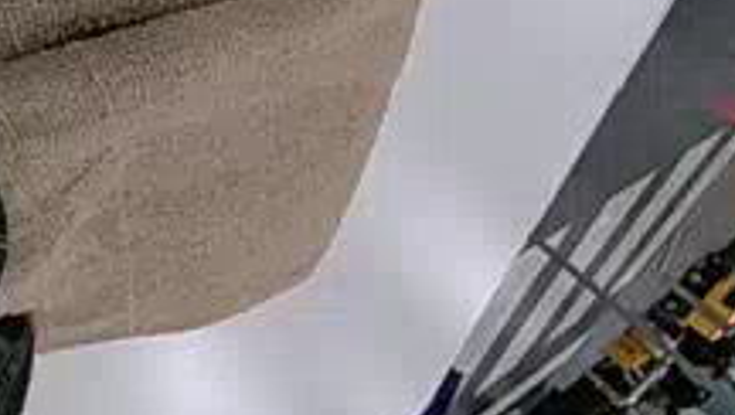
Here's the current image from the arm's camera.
**Question:** The surface at <569, 301> or the surface at <171, 277>: which one is farther away from the camera?
**Answer:** The surface at <569, 301>.

**Question:** Where along the depth axis is the surface at <658, 56>, counting from the camera? No need to be exact.
**Answer:** 349 cm.

**Question:** Estimate depth: the surface at <644, 158>. No need to be exact.
**Answer:** 455 cm.

